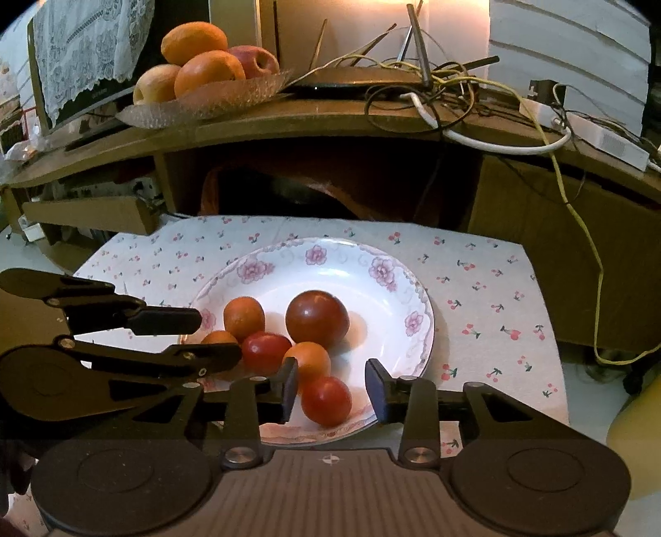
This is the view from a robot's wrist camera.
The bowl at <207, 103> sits 25.9 centimeters from the camera.
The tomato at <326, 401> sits 15.5 centimeters from the camera.
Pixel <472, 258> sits 28.1 centimeters from the camera.
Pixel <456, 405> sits 8.2 centimeters from the camera.
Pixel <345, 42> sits 48.1 centimeters from the camera.
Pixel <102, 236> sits 58.7 centimeters from the camera.
